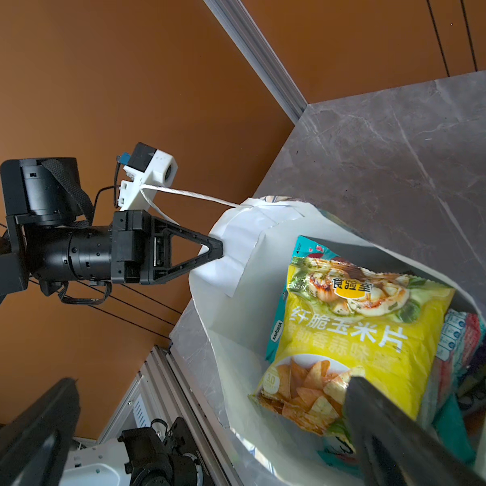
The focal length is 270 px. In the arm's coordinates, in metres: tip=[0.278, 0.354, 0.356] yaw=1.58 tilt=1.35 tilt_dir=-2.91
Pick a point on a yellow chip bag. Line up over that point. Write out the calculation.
Yellow chip bag: pixel (356, 336)
Spot straight below the gripper: (450, 480)
Gap right in the image ≈ 0.014 m, after correcting for the viewing angle (in raw pixels, the point is left of the landing spot)
Gap up in the image ≈ 0.070 m
Image right, in the arm's axes = (cos(yaw), sin(yaw)) = (cos(1.58), sin(1.58)) = (-0.009, 1.000)
Image up, in the arm's axes = (-sin(yaw), cos(yaw)) = (-1.000, -0.009)
Move = gap right × image right + gap up × image up = 0.014 × (-0.009, 1.000) + 0.070 × (-1.000, -0.009) = (-0.070, 0.013) m
New position = tip + move = (0.278, 0.354) + (-0.070, 0.013) = (0.208, 0.367) m
Length of the move = √((-0.070)² + 0.013²) = 0.071 m
Already lined up (within 0.02 m)? 0.071 ≥ 0.02, so no
